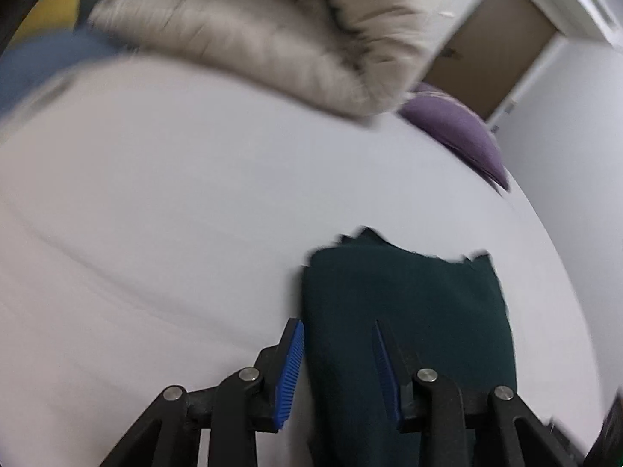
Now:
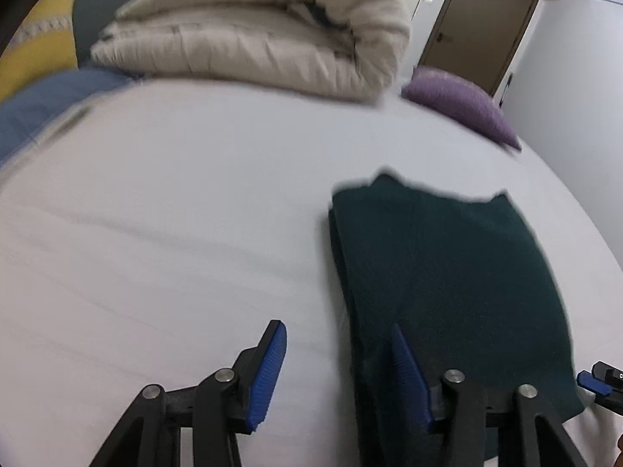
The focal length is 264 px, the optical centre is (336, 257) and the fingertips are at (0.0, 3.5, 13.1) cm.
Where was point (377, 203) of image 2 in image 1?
[356, 263]
